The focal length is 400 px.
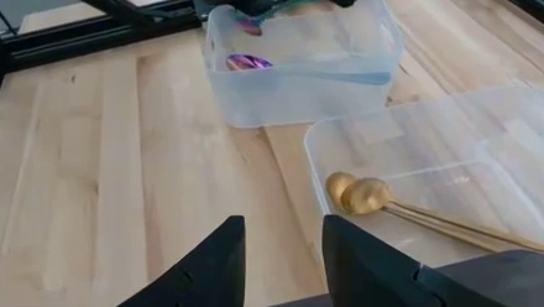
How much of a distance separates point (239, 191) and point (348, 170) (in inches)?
4.33

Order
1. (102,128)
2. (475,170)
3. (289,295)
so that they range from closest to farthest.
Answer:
(289,295), (475,170), (102,128)

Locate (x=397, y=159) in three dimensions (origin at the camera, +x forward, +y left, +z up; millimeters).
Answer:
(407, -125, -6)

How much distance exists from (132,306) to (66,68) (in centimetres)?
60.3

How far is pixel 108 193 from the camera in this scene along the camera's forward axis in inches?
15.89

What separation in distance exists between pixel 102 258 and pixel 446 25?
525mm

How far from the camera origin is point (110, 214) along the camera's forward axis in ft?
1.261

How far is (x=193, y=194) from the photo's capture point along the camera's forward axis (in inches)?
15.52

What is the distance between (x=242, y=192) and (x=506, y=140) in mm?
271

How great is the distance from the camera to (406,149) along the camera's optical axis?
0.416 meters

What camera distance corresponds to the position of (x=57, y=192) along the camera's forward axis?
0.410 m

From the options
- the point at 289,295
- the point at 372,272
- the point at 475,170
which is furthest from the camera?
the point at 475,170

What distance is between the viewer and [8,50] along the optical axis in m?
0.577

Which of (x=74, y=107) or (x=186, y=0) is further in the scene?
(x=186, y=0)

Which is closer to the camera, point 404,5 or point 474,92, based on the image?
point 474,92

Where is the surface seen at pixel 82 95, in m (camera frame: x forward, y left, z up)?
(0.524, 0.254, 0.077)

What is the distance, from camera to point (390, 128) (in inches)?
17.26

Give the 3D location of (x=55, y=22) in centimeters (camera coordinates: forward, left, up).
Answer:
(64.8, 36.1, 21.7)

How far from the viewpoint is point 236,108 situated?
43.0cm

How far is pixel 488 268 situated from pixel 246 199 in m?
0.211

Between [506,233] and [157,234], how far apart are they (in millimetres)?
301

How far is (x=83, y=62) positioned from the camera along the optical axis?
57.8 centimetres

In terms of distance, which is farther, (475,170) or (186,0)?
(186,0)
